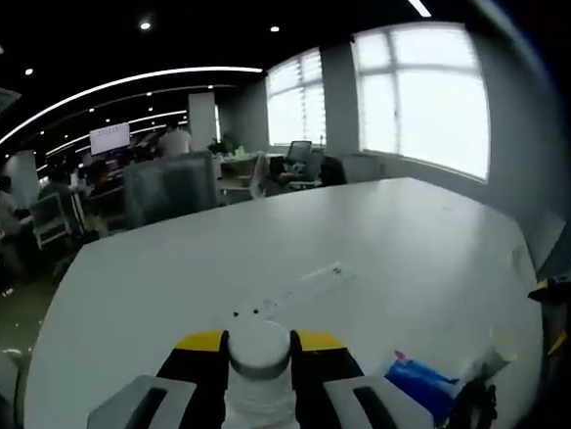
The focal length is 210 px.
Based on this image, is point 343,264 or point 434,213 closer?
point 343,264

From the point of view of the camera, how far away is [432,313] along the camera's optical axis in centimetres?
25.7

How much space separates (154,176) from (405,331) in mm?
1032

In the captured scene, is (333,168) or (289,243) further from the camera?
(333,168)

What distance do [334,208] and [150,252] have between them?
0.610 metres

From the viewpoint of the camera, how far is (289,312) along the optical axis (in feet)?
1.017

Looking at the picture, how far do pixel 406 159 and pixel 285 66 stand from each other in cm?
298.5

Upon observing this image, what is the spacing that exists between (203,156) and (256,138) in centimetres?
419.6

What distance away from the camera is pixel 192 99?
4.319 metres

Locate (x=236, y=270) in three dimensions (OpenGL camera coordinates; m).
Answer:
(-0.105, -0.119, -0.423)

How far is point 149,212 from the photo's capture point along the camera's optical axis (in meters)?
0.819

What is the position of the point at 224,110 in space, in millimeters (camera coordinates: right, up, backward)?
(-1659, 2961, -5157)

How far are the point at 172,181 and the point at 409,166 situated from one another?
2178 millimetres

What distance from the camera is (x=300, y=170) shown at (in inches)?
101.30

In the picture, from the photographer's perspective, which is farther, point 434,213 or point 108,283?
point 434,213

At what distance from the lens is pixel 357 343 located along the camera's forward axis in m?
0.242

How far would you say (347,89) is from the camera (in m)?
2.372

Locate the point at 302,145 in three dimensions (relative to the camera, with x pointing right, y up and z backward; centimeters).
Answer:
(24.2, 95.3, -276.4)

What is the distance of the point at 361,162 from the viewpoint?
196.3 centimetres

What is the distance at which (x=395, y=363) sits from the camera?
0.179m

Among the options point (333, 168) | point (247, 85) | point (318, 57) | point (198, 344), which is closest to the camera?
point (198, 344)

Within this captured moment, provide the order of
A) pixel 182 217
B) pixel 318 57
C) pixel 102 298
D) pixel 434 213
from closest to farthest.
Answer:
pixel 102 298
pixel 434 213
pixel 182 217
pixel 318 57

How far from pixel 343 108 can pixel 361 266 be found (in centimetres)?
273.6
